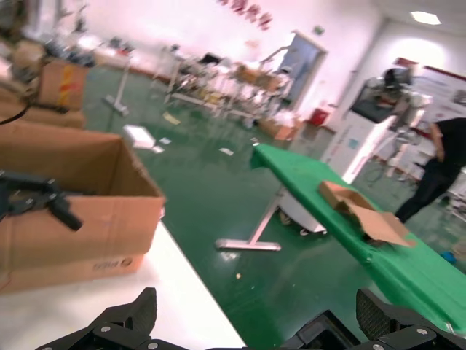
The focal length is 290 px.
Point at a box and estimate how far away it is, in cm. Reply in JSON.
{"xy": [42, 254], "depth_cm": 40.1}
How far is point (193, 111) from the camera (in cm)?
446.5
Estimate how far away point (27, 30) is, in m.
3.514
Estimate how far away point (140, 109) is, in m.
3.614
